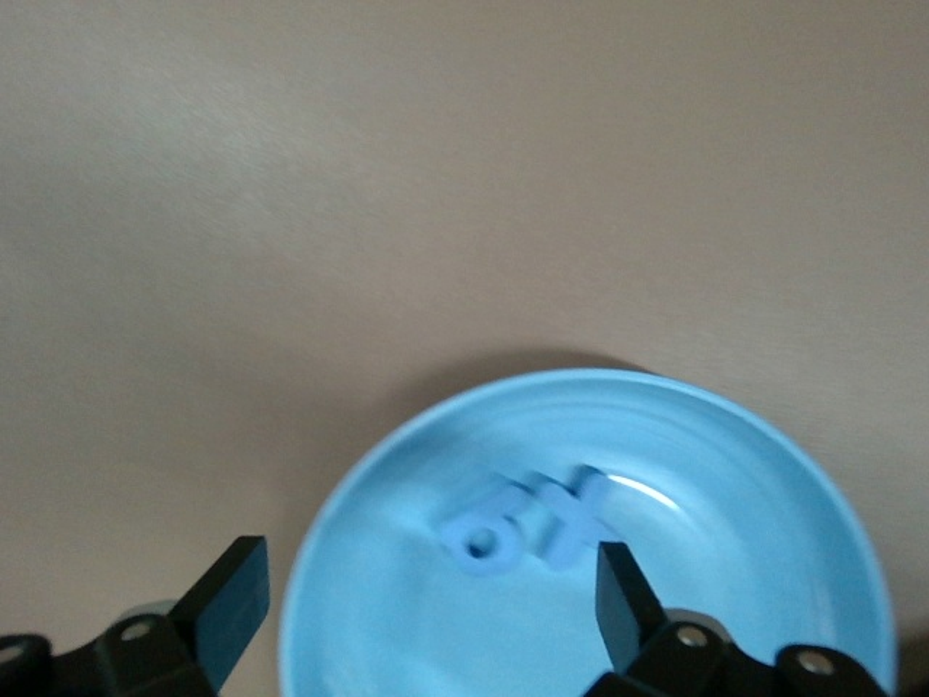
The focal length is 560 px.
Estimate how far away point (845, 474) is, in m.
0.202
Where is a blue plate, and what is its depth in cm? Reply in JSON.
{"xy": [741, 533], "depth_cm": 19.6}
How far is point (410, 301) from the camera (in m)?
0.199
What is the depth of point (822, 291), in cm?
19.6
